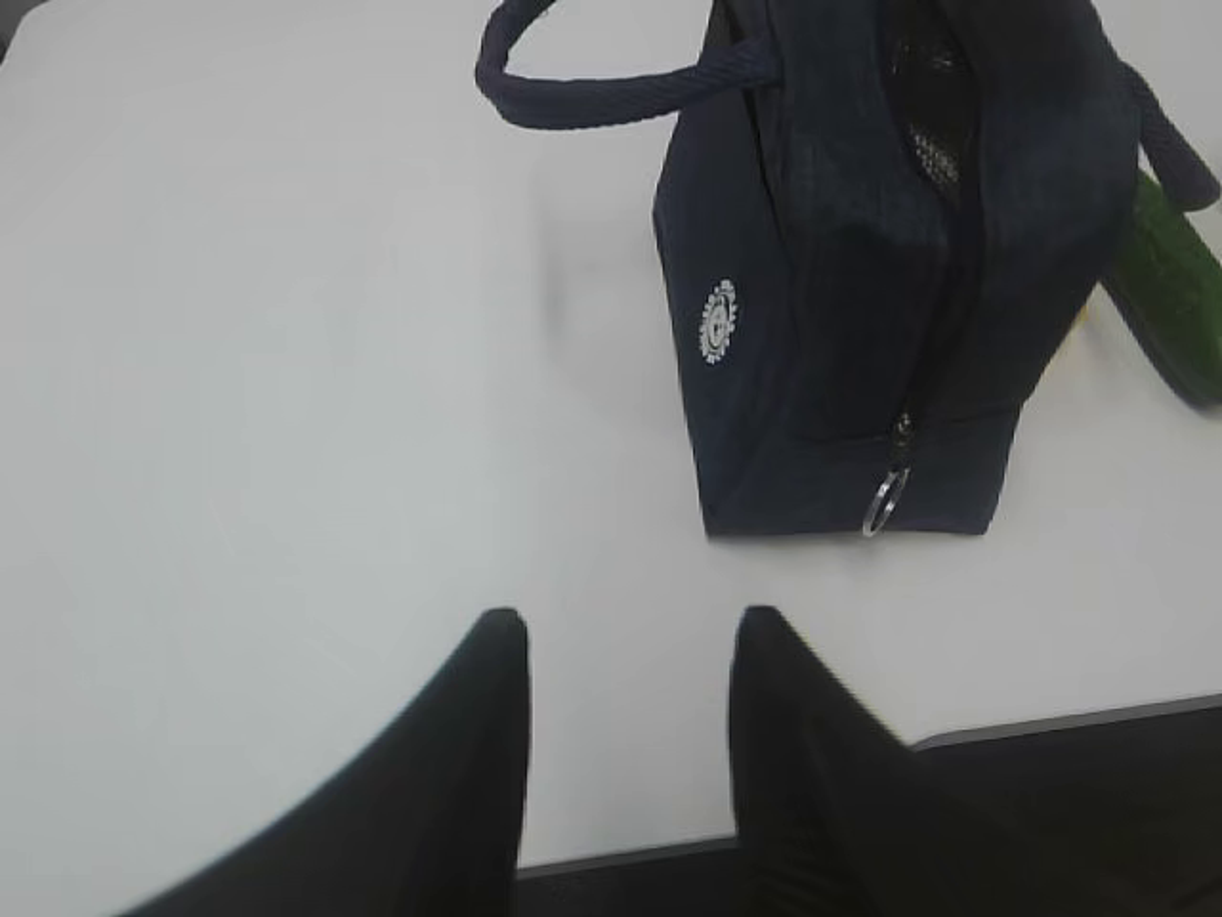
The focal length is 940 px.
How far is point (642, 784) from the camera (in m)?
0.347
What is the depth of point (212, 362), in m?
0.475
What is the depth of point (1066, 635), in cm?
37.9
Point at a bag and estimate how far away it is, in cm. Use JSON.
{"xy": [898, 190], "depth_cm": 28.7}
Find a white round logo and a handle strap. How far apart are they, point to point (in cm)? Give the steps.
White round logo: at (718, 323), depth: about 39.1 cm
Handle strap: at (527, 104), depth: about 33.3 cm
Gap across the image: about 10.3 cm
Depth gap = 39.1 - 33.3 = 5.8 cm
Straight-line distance = sqrt(gap across the image^2 + depth gap^2) = sqrt(10.3^2 + 5.8^2) = 11.8 cm
